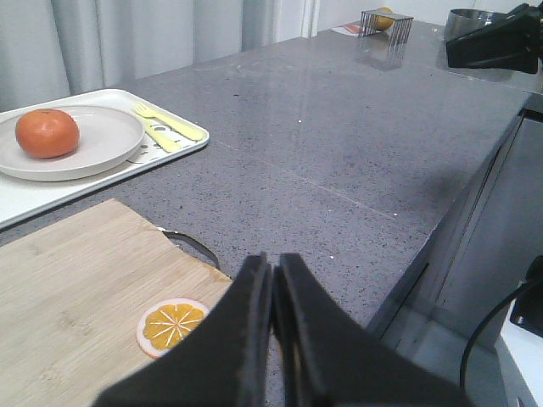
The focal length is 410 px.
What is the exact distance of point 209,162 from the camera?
0.58 metres

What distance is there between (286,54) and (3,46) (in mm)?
632

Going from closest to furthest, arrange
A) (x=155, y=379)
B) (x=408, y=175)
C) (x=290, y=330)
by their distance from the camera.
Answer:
(x=155, y=379) < (x=290, y=330) < (x=408, y=175)

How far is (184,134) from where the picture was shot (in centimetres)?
63.0

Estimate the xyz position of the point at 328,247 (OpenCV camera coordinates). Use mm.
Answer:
(60, 67, 445)

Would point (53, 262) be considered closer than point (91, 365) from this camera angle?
No

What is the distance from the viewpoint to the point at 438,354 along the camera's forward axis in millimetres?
1332

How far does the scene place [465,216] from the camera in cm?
119.1

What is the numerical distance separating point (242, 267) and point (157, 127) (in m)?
0.57

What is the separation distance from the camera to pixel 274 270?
125 mm

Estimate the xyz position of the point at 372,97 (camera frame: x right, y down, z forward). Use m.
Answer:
(0.202, -0.178, 0.846)

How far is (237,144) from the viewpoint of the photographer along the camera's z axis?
630 millimetres

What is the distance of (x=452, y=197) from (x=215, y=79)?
53.8 centimetres

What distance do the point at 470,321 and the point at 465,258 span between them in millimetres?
242

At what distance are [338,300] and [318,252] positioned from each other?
0.07 meters

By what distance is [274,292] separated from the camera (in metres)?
0.12

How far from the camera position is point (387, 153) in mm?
637

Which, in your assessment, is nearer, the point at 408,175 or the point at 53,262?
the point at 53,262

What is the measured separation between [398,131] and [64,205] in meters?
0.52

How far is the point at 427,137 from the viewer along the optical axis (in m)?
0.70

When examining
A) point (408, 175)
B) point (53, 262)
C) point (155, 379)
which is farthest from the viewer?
point (408, 175)

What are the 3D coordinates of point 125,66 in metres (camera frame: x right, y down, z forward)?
(-0.289, -0.234, 0.827)

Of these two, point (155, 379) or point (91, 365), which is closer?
point (155, 379)
